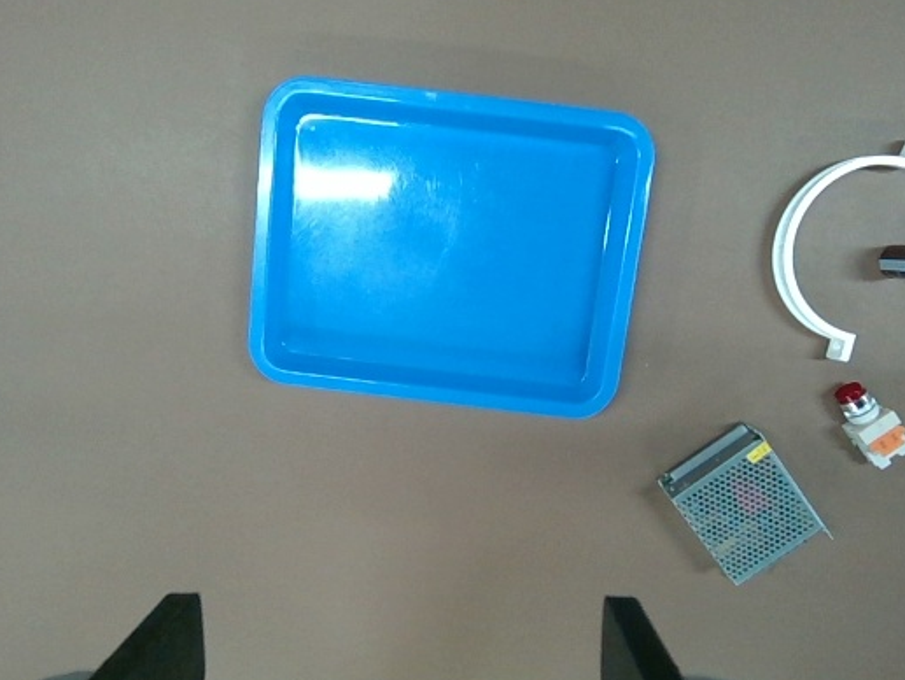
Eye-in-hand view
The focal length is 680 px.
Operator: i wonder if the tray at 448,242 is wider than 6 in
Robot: yes
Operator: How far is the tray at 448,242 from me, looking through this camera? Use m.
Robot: 0.616 m
